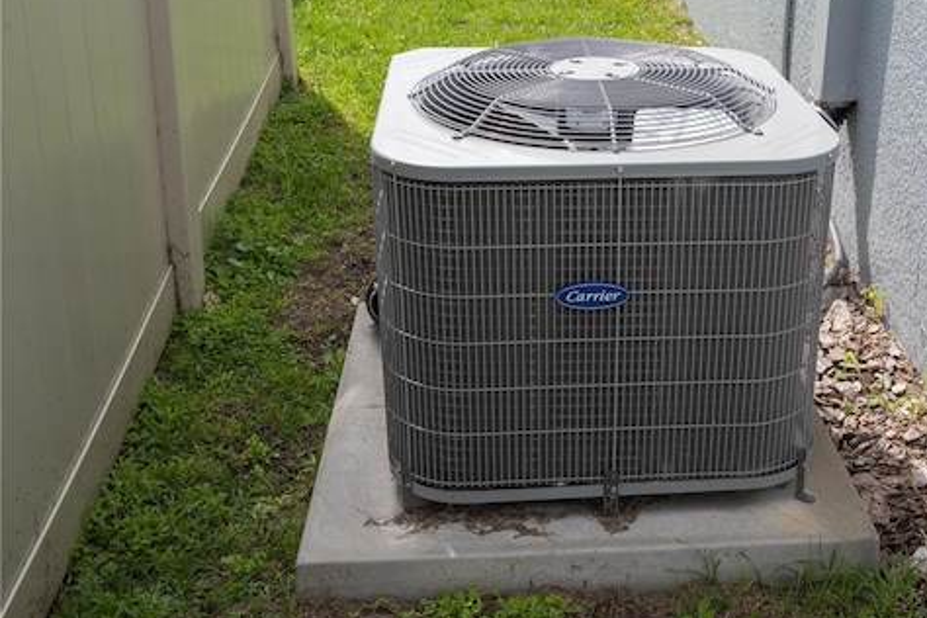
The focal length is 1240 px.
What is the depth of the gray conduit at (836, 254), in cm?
404.3
